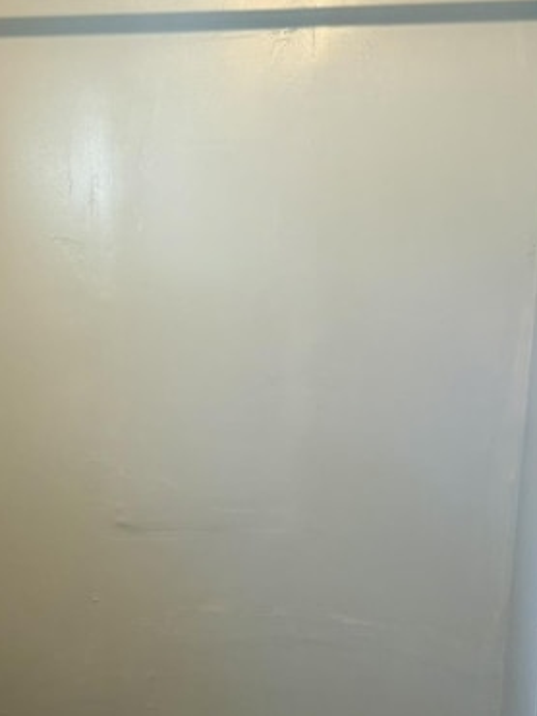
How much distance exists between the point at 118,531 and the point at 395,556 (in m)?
0.65

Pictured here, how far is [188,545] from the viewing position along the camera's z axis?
2458 millimetres

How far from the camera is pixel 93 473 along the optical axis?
2.46 m

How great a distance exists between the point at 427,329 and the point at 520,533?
0.48 meters

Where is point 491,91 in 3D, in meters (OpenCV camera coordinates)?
(0.44, -0.53, 2.28)

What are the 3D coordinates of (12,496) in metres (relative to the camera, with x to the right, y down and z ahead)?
(-0.62, 0.34, 2.49)

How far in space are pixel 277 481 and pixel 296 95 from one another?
83cm

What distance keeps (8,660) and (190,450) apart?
732 millimetres

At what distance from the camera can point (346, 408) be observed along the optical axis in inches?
93.8

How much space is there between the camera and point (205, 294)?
2387mm

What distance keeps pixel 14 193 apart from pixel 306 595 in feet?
3.75

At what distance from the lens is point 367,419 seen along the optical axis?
2.38m

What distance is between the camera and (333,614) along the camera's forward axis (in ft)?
7.99

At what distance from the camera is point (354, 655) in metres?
2.44

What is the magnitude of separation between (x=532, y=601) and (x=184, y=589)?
33.5 inches

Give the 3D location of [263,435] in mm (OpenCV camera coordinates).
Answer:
(-12, 180, 2414)

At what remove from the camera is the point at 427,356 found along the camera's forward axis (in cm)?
235

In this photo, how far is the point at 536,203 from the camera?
2.29 m
